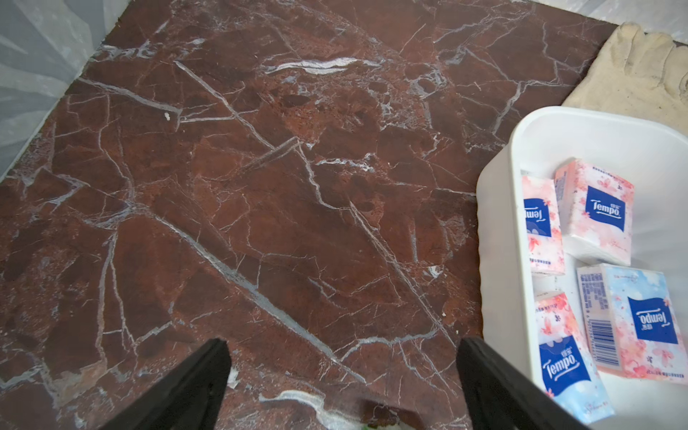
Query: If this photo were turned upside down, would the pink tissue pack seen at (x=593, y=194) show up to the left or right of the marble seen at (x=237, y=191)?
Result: Left
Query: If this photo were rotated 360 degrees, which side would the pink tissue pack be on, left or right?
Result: Right
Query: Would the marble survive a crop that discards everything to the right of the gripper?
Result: Yes
